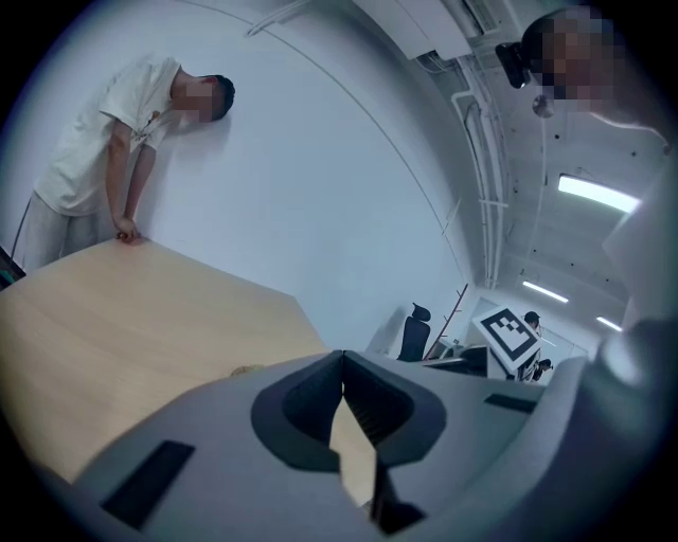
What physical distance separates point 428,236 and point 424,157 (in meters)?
0.826

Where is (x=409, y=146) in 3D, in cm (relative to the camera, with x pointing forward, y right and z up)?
(110.2, 59.7, 106.8)

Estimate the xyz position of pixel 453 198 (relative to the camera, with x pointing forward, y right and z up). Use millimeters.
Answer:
(1702, 1473, 937)

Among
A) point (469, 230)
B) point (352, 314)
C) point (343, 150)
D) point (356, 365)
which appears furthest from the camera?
point (469, 230)

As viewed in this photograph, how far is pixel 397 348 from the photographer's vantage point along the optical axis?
2.153 metres

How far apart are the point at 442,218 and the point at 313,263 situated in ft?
5.424

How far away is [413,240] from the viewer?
1.497 meters

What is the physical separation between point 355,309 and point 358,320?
0.145 m

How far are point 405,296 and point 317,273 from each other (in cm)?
117.8

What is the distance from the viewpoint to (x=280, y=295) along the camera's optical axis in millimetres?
886

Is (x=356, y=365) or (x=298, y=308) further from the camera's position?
(x=298, y=308)

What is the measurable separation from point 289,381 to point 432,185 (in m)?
1.919

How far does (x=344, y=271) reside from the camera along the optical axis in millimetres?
1167

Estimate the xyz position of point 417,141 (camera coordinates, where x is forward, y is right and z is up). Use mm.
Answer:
(1127, 708, 1178)

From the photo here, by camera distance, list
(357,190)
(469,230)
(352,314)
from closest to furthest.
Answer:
(357,190), (352,314), (469,230)

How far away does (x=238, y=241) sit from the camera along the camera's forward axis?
74.0 cm

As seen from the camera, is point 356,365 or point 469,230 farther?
point 469,230

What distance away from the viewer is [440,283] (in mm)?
2173

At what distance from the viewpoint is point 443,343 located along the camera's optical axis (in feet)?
11.118

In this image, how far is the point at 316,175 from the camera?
833mm

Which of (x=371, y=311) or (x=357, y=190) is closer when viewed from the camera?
(x=357, y=190)

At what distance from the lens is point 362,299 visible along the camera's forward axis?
4.511 ft

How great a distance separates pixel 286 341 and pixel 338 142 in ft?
3.596
